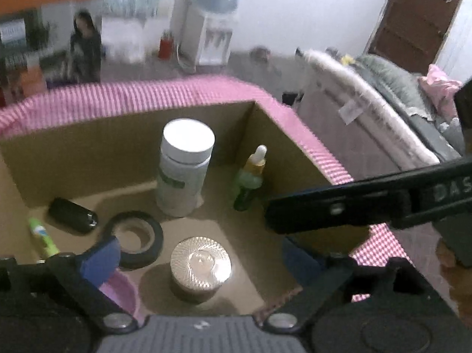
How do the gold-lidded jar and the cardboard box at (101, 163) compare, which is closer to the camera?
gold-lidded jar
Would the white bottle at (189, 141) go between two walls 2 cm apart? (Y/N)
N
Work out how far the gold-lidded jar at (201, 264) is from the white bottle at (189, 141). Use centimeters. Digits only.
11.7
